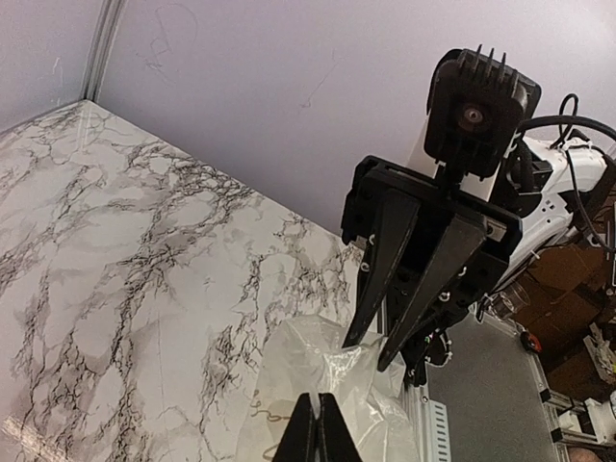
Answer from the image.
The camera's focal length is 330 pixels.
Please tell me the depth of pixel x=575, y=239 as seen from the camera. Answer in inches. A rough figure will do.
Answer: 15 in.
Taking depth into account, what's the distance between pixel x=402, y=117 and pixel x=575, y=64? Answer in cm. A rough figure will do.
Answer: 37 cm.
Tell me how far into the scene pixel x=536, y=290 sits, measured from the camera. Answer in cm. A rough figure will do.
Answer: 201 cm.
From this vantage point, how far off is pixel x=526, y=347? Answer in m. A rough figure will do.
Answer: 0.70 m.
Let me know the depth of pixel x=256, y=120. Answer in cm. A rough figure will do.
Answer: 57 cm.
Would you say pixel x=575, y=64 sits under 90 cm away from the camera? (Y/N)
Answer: Y.
